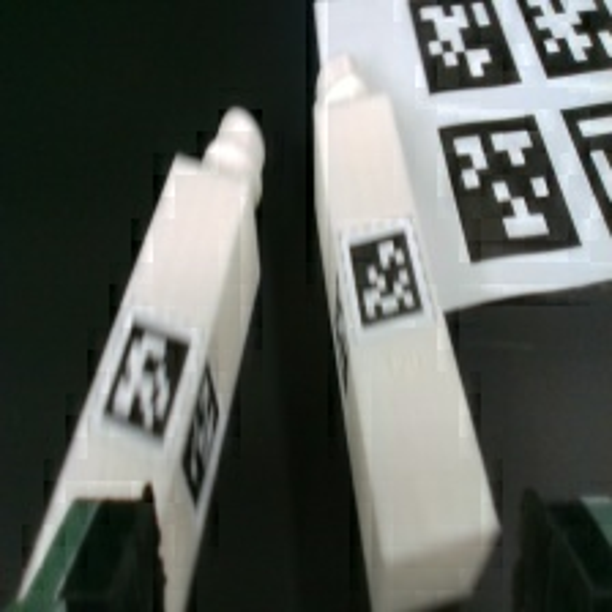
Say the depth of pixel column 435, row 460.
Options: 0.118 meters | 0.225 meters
0.118 meters
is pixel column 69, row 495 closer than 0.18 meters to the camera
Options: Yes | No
Yes
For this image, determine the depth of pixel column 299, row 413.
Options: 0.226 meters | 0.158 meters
0.158 meters
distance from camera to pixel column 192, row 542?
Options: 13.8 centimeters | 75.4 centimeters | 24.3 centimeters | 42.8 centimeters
13.8 centimeters
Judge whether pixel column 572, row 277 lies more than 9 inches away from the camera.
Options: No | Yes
No
